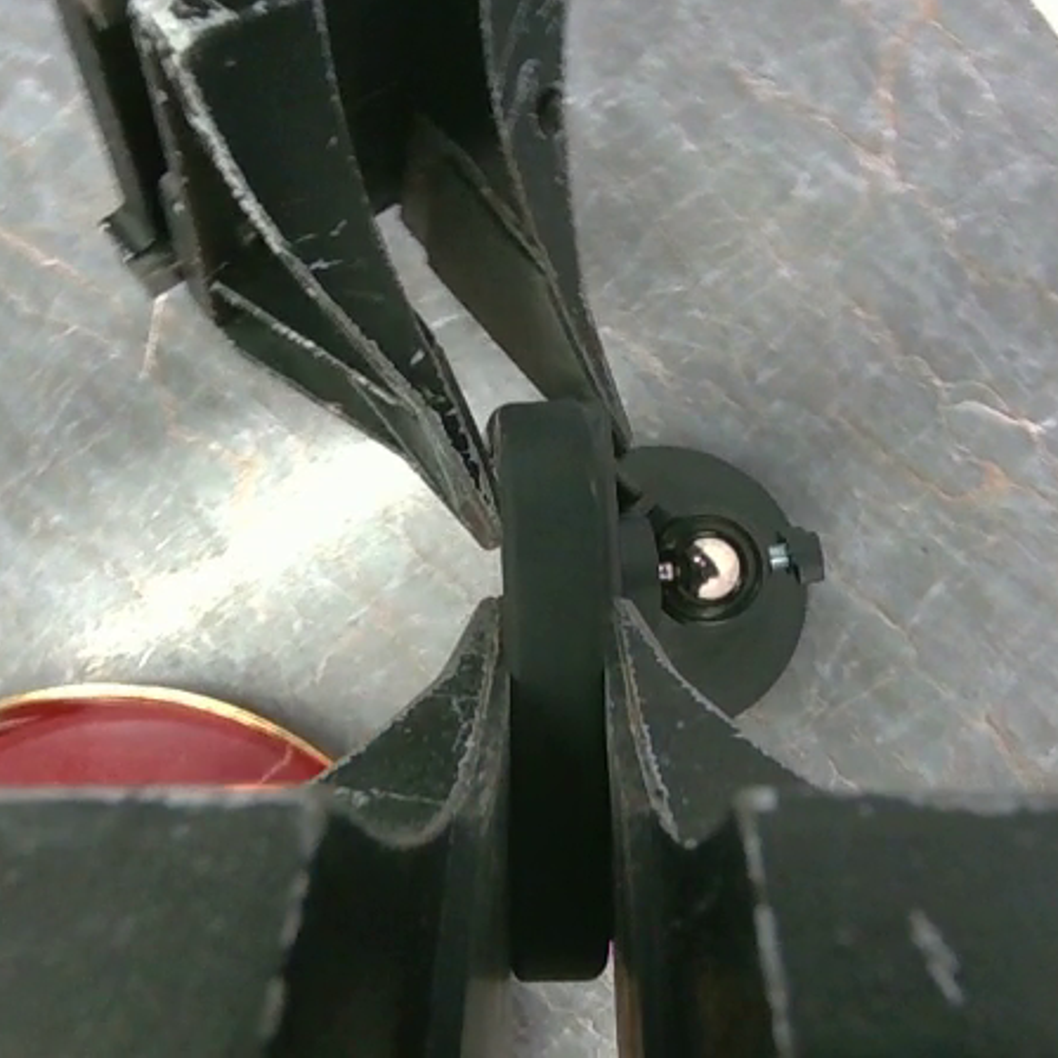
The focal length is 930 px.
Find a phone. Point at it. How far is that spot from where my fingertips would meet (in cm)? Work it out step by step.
Where the fingertips would meet: at (567, 622), depth ≈ 14.9 cm
Phone: at (556, 704), depth ≈ 10.6 cm
Forward = object depth − fingertip depth = 10.6 − 14.9 = -4.3 cm
Right of the fingertips ≈ -0.1 cm
Down from the fingertips ≈ 0.4 cm
Straight-line distance = √(forward² + right² + down²) = √((-4.3)² + (-0.1)² + 0.4²) = 4.3 cm
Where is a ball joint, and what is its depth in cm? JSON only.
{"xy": [707, 563], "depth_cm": 34.4}
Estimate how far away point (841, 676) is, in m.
0.363
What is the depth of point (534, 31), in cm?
15.5
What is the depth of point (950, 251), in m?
0.383
